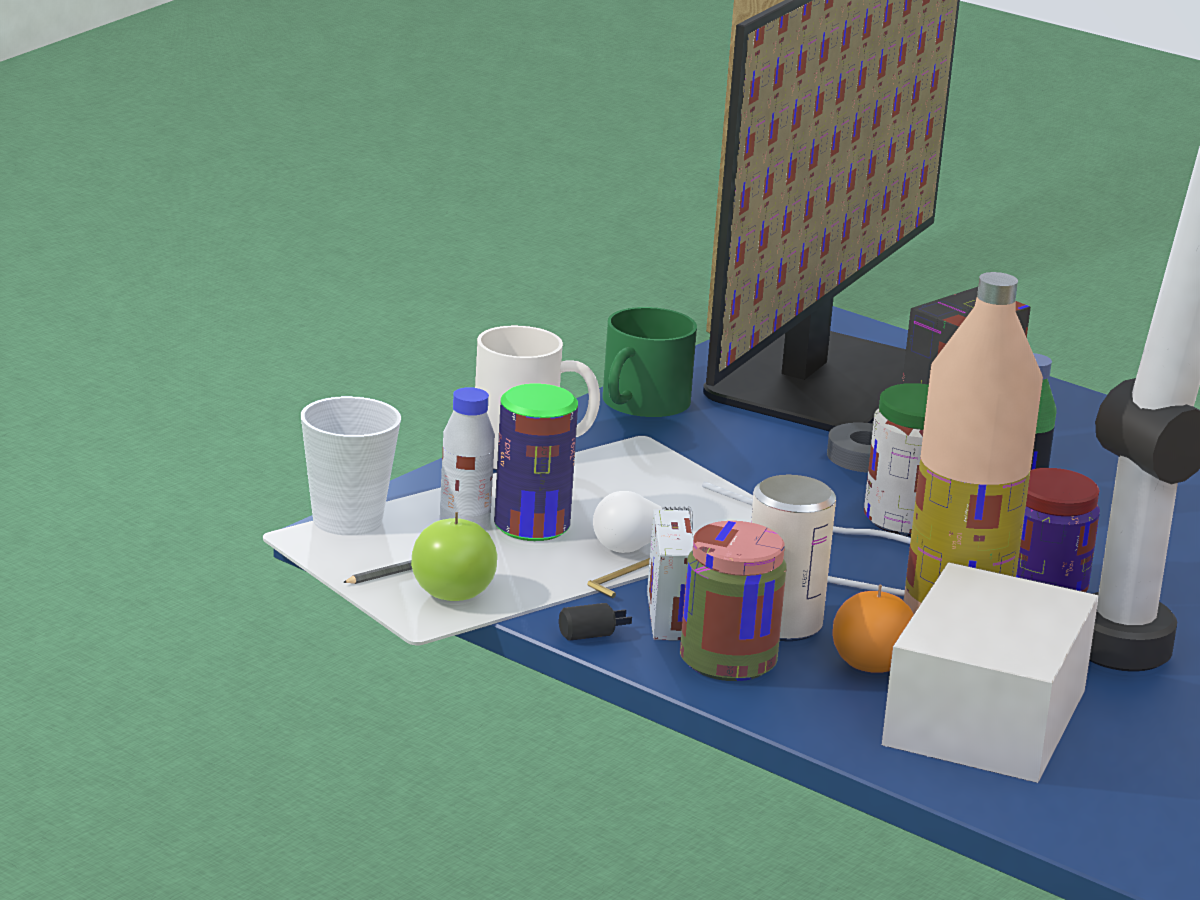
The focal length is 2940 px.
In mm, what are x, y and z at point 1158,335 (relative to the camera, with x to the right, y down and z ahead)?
(434, -89, 2284)

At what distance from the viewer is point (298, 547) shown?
247.1 centimetres

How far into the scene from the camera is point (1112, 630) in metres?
2.357

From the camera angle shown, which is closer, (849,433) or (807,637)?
(807,637)

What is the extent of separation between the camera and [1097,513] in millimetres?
2457

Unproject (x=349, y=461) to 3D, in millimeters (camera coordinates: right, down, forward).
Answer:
(-210, 10, 2460)

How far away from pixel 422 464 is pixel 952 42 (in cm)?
179.9

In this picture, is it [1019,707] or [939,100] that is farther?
[939,100]

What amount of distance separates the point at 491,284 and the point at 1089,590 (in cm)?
294.3

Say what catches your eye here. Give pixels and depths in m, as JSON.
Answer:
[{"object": "can", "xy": [535, 462], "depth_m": 2.476}]

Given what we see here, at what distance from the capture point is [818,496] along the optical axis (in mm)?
2346

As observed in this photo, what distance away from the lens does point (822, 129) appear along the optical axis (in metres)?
2.714

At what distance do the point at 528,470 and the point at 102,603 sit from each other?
1761mm

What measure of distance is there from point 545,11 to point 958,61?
99.4cm

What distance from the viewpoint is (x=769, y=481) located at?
2.366 metres

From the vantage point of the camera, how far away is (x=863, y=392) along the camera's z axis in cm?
284.2

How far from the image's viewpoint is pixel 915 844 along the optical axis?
3.659 m

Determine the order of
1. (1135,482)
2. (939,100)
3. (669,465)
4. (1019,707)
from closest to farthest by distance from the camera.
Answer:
(1019,707) → (1135,482) → (669,465) → (939,100)
